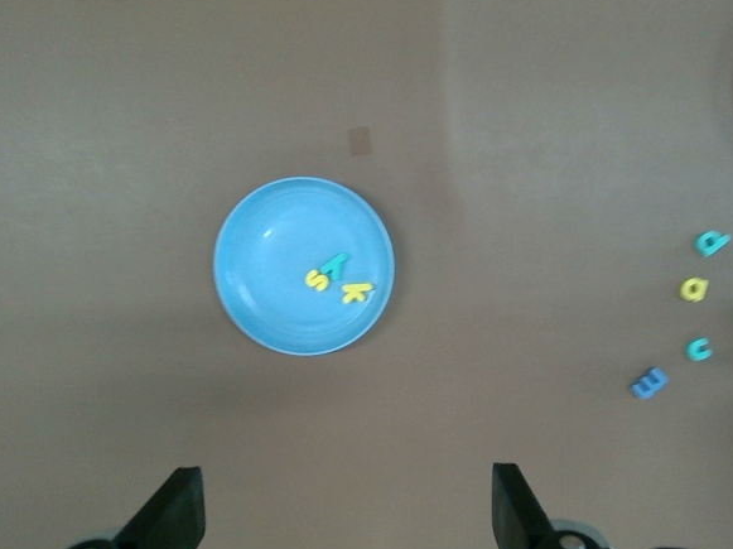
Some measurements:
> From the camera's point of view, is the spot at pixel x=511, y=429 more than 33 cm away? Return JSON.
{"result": true}
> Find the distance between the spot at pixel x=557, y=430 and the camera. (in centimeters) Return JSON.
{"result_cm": 57.3}
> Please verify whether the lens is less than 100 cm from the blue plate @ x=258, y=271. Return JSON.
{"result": true}
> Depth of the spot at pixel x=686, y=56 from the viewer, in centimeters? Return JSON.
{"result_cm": 52.8}
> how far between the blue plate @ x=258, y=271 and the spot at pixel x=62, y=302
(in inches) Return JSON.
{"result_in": 9.3}
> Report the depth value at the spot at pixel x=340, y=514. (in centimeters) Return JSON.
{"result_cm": 59.3}
